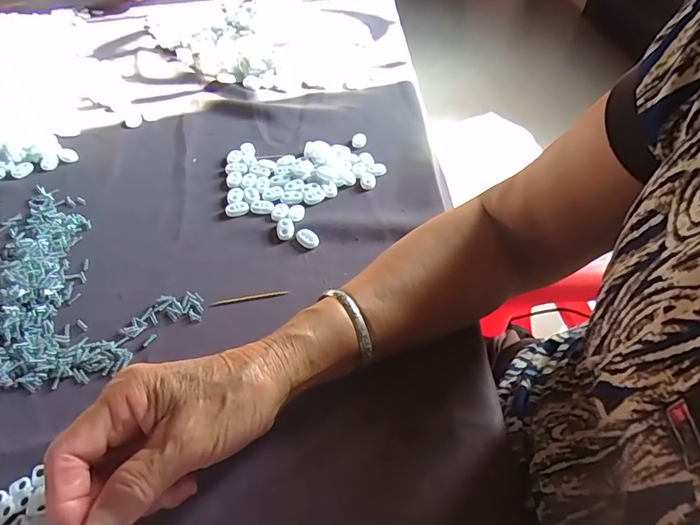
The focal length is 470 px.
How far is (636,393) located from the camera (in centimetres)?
21.9

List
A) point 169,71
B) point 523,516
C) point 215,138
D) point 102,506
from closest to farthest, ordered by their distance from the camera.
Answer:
point 102,506, point 523,516, point 215,138, point 169,71

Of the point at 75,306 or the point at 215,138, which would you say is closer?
the point at 75,306

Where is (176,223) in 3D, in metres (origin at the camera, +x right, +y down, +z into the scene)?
(-0.164, -0.037, 0.433)

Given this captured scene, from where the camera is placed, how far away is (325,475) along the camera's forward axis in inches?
11.51

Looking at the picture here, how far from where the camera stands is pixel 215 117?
1.849 ft

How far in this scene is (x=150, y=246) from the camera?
0.414 metres

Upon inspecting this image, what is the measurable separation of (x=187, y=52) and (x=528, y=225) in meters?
0.577

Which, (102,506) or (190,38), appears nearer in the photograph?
(102,506)

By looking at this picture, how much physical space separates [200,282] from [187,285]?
10mm

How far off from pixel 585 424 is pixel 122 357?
30.1 centimetres

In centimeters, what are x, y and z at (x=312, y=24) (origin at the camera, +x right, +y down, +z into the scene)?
(-6.7, -41.3, 80.8)

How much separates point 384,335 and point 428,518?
11.1cm

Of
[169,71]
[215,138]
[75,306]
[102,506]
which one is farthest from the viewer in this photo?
[169,71]

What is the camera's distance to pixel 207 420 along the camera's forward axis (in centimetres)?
23.2

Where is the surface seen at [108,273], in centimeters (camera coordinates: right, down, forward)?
(-20.6, 0.9, 38.8)

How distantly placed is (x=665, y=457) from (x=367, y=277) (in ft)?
0.618

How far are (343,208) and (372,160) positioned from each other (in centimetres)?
8.2

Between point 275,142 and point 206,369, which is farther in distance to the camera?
point 275,142

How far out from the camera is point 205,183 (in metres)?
0.479

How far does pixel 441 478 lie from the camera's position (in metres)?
0.293

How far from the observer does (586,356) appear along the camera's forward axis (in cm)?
26.9

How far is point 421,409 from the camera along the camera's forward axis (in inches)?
12.48
